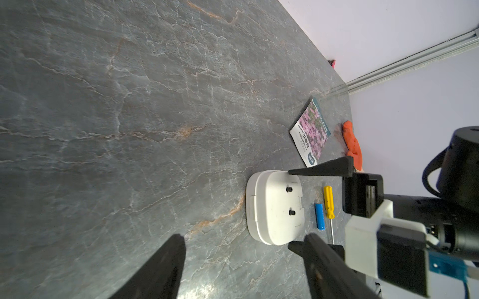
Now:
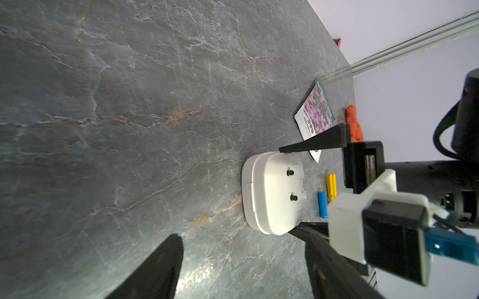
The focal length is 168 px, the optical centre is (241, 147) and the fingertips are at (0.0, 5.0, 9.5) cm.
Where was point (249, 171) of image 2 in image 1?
[253, 186]
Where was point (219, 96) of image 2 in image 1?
[220, 115]
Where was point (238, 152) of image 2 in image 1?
[237, 164]
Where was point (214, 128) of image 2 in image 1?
[215, 142]
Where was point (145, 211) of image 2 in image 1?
[154, 213]
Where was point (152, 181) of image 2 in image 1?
[161, 187]
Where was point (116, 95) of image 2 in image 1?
[135, 116]
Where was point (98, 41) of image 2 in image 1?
[123, 74]
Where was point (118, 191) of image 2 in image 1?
[133, 195]
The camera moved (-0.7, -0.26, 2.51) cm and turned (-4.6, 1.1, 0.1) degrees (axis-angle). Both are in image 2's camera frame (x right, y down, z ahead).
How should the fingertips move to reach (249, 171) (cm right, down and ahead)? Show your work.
Same point in image 1: (253, 186)
Lens distortion: small
Corrected for the turn = (253, 186) rotated by (4.6, -1.1, -0.1) degrees = (250, 172)
Shift in x = 250 - 249 = 1 px, too small to triangulate
Depth ≈ 19.7 cm
Right of the camera = (x - centre x) · depth / focal length = (249 - 241) · 19.7 / 168 = 0.9 cm
Down from the camera = (y - centre y) · depth / focal length = (171 - 147) · 19.7 / 168 = 2.8 cm
From the fingertips = (right, down, depth) - fingertips = (0.9, 2.8, 19.7) - (0.0, 5.0, 9.5) = (0.9, -2.2, 10.2) cm
Between the fingers? no
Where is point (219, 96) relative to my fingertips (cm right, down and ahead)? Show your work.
Same point in image 1: (220, 115)
Lens distortion: small
Corrected for the turn = (220, 115) rotated by (4.6, -1.1, -0.1) degrees = (216, 101)
Shift in y = 101 - 96 = 5 px, too small to triangulate
Depth ≈ 20.0 cm
Right of the camera ≈ -2.6 cm
Down from the camera ≈ -5.7 cm
From the fingertips = (right, down, depth) - fingertips = (-2.6, -5.7, 20.0) - (0.0, 5.0, 9.5) = (-2.6, -10.7, 10.5) cm
Between the fingers? no
